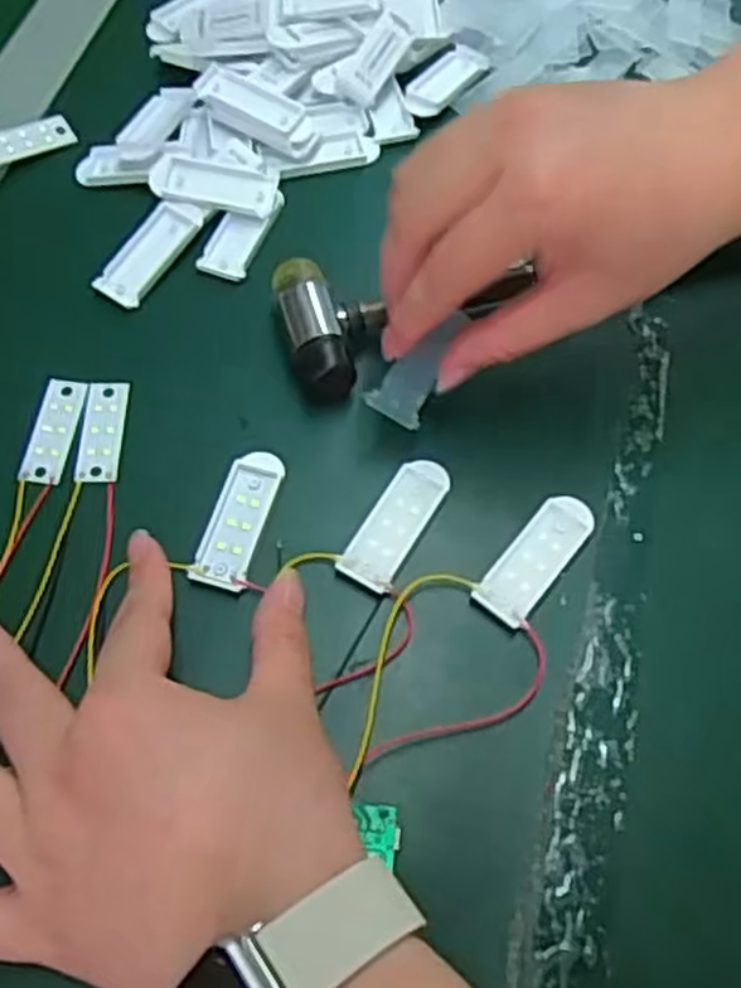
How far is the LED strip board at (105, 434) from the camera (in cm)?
36.4
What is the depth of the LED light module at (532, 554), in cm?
33.6
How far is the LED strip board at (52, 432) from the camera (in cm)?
36.3
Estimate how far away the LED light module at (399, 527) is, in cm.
34.4
